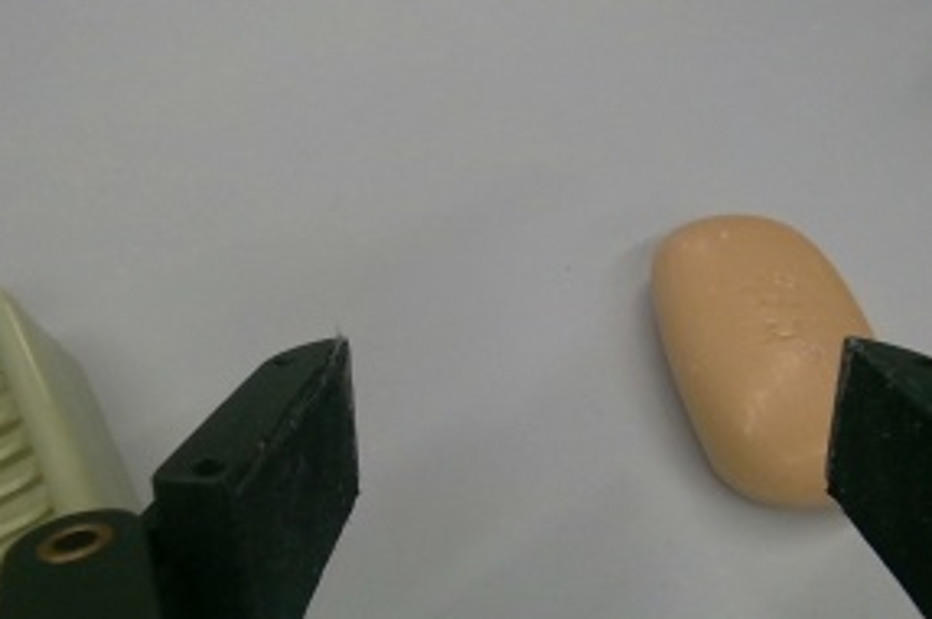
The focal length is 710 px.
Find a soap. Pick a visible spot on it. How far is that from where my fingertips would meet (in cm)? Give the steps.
Where the fingertips would meet: at (582, 382), depth ≈ 11.2 cm
Soap: at (754, 307), depth ≈ 18.7 cm
Ahead = object depth − fingertip depth = 18.7 − 11.2 = 7.5 cm
Right of the fingertips ≈ 5.3 cm
Down from the fingertips ≈ -1.5 cm
Straight-line distance = √(ahead² + right² + down²) = √(7.5² + 5.3² + (-1.5)²) = 9.3 cm
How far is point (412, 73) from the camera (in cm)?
27.9
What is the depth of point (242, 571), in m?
0.067
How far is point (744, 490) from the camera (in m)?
0.173
